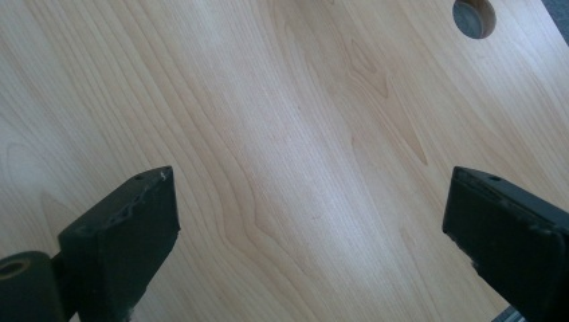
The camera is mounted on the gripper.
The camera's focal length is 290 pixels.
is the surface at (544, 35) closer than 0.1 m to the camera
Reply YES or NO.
NO
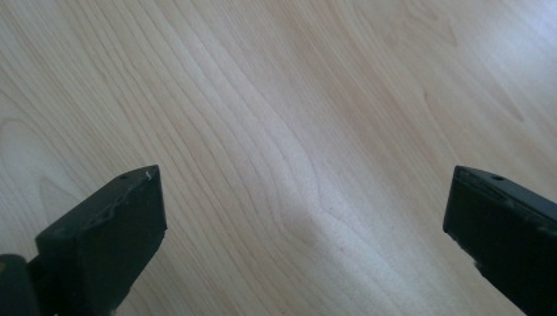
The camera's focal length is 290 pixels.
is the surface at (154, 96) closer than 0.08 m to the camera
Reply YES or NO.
NO
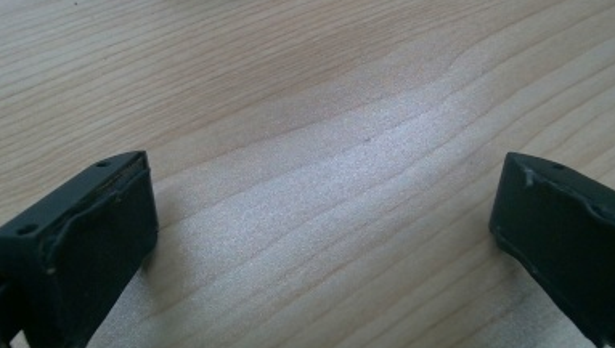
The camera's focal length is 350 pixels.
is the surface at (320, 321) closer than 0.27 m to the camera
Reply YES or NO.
YES
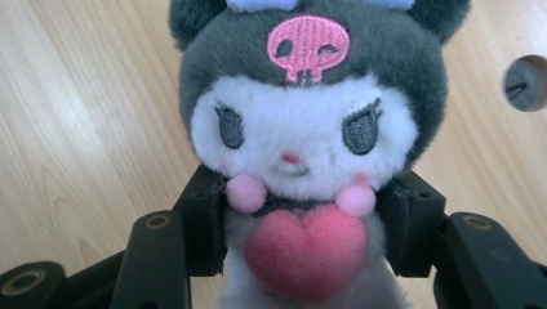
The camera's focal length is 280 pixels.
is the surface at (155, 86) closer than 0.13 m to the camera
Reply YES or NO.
NO
